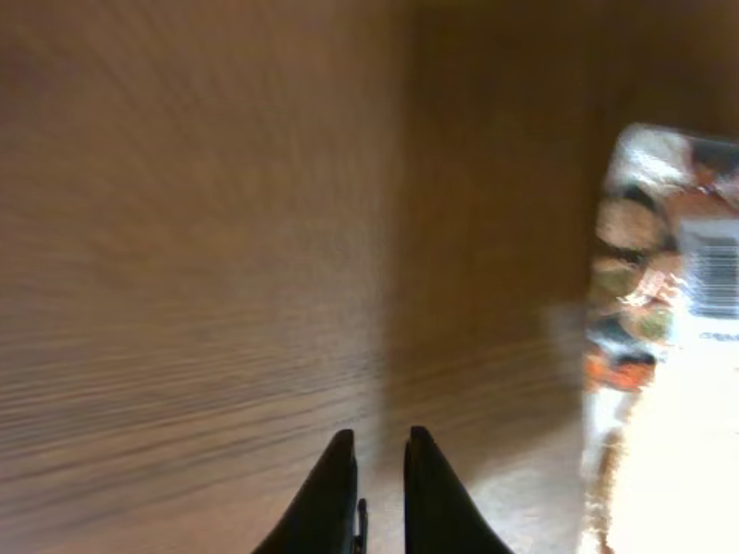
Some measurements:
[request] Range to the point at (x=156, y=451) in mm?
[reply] 171 mm.
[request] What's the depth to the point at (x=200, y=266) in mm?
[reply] 162 mm.
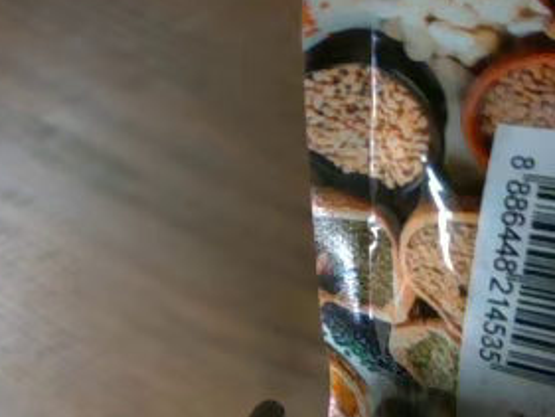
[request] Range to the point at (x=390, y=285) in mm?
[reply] 84 mm.
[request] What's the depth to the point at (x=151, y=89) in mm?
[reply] 99 mm.
